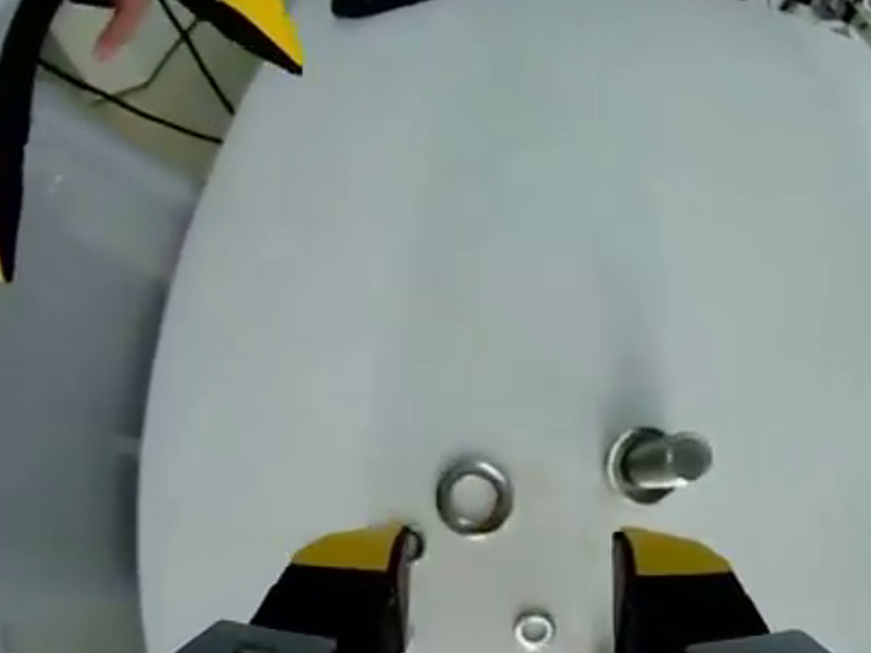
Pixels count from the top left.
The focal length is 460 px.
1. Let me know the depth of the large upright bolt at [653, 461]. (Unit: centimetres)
15.6 cm
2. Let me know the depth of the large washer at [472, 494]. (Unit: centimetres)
20.3 cm
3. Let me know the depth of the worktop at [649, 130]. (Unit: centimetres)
27.3 cm
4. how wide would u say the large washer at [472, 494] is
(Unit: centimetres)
3.6 cm
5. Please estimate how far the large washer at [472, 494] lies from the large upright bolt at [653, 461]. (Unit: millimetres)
87 mm
